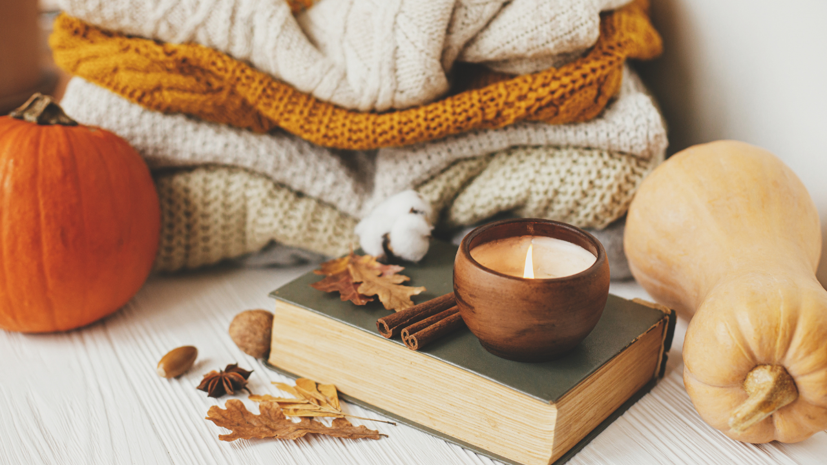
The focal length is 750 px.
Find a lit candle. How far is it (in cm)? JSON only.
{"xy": [533, 258], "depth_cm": 44.6}
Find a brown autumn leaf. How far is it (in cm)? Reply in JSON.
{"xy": [278, 423], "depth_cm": 43.6}
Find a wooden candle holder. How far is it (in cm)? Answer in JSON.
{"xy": [530, 299], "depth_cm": 38.4}
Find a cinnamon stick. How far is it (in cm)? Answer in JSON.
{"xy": [413, 315], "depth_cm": 44.8}
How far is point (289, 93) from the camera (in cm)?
55.5
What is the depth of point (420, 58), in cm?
52.3
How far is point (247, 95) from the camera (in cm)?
55.2
